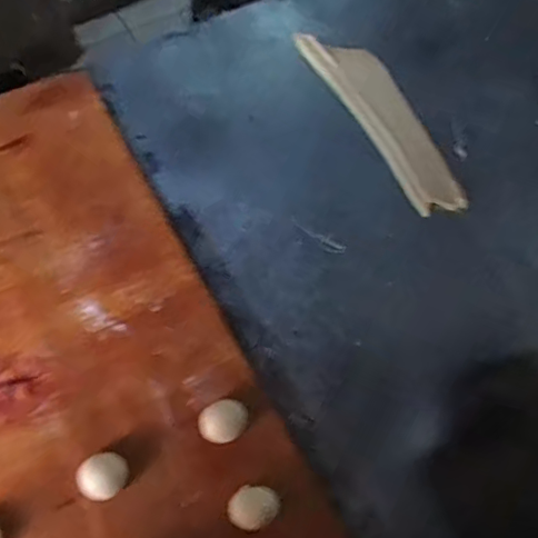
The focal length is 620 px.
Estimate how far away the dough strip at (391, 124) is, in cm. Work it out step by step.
Edge pixels: (309, 34), (442, 212)
Real size ≈ 22.5 cm
Size in pixels = √((442 − 309)² + (212 − 34)²) = 222 px
Distance from the camera = focal length × real size ÷ size in pixels = 620 × 22.5 ÷ 222 = 62.8 cm
